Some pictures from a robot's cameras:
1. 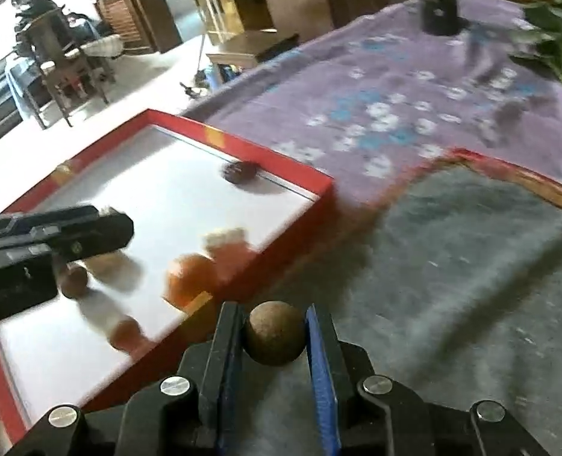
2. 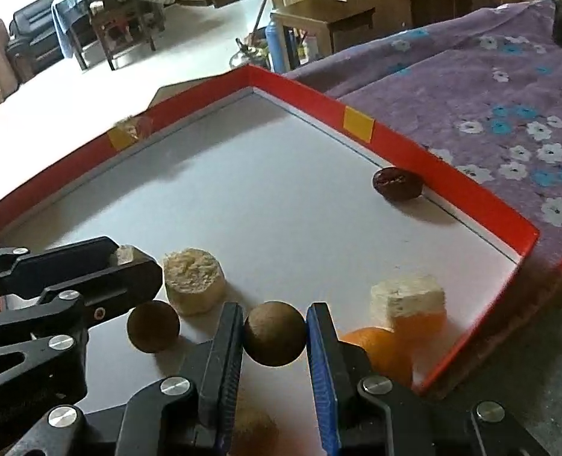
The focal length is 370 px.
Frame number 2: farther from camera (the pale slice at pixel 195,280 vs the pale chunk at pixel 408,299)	The pale slice
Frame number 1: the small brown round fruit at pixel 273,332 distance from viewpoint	11 centimeters
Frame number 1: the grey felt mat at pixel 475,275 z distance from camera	19 centimeters
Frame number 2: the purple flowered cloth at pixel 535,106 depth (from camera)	26 centimeters
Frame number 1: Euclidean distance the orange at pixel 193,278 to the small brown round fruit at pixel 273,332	10 centimeters
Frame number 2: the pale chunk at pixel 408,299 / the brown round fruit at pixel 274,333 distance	6 centimeters
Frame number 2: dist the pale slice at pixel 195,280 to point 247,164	10 centimeters
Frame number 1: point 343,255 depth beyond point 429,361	6 centimeters
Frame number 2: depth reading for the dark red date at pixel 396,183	20 centimeters
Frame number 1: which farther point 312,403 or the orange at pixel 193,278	The orange at pixel 193,278
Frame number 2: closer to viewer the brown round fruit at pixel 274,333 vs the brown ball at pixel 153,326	The brown round fruit
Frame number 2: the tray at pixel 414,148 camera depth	20 centimeters
